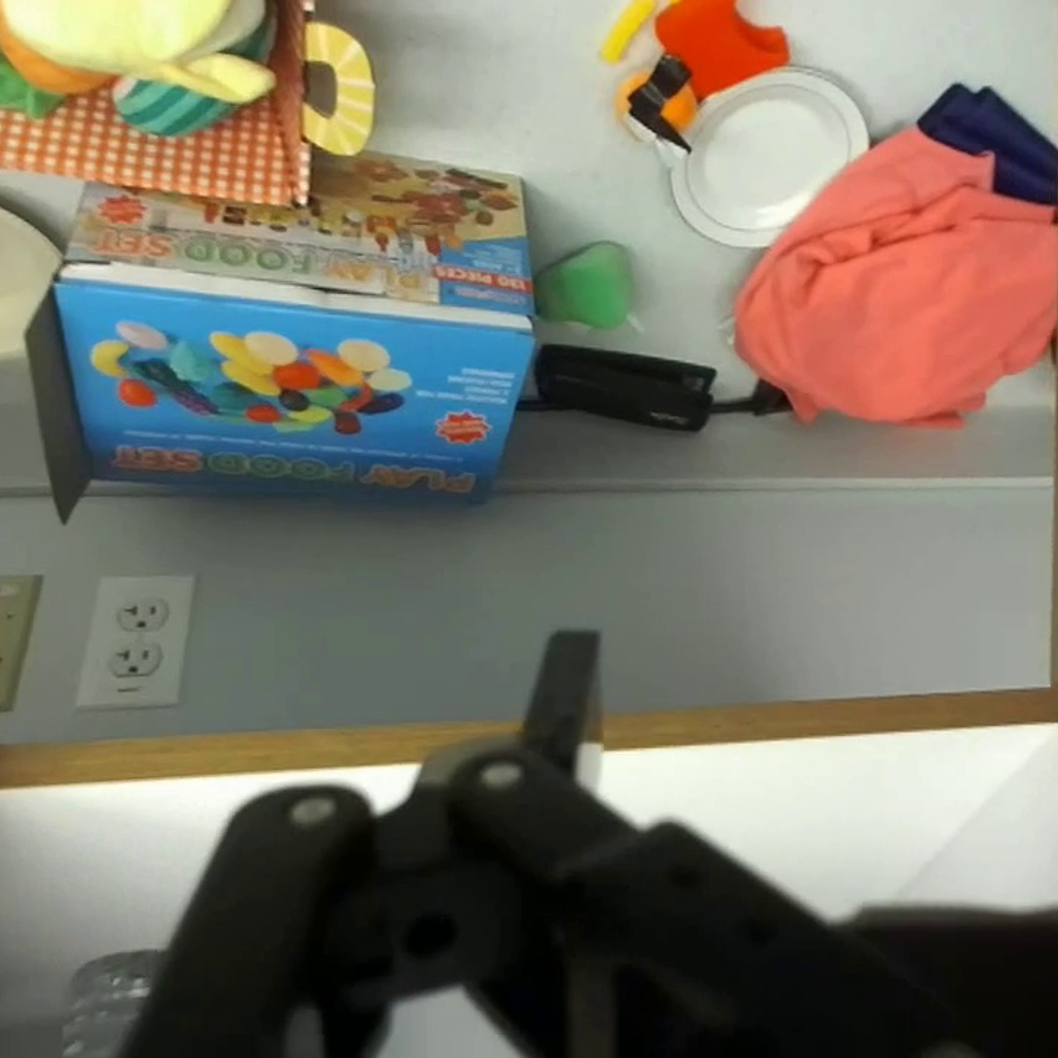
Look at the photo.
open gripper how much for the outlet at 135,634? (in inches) 2.7
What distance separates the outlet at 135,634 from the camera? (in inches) 31.1
